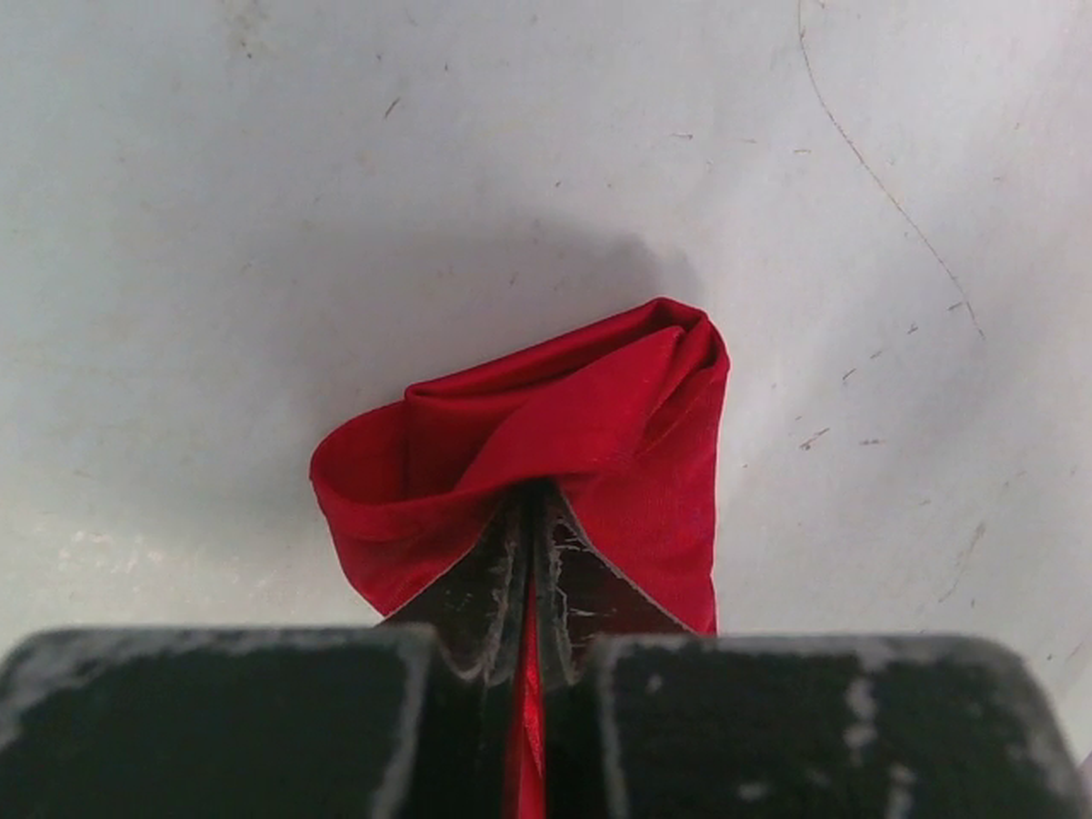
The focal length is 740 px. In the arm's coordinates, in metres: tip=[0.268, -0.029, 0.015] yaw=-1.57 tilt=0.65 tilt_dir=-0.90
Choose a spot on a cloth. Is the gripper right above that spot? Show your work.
Cloth: pixel (616, 427)
Spot straight below the gripper: (508, 477)
Error right in the picture ≈ 0.017 m
Error up in the picture ≈ 0.015 m
Picture right, in the arm's axes = (cos(yaw), sin(yaw)) = (cos(-1.57), sin(-1.57)) = (0.001, -1.000)
Picture up, in the arm's axes = (-sin(yaw), cos(yaw)) = (1.000, 0.001)
Move = error right · picture right + error up · picture up = 0.017 · (0.001, -1.000) + 0.015 · (1.000, 0.001) = (0.015, -0.017) m
Goal = tip + move = (0.268, -0.029) + (0.015, -0.017) = (0.283, -0.046) m
Length of the move = √(0.015² + (-0.017)²) = 0.023 m
Lined up (within 0.02 m)? 0.023 ≥ 0.02, so no
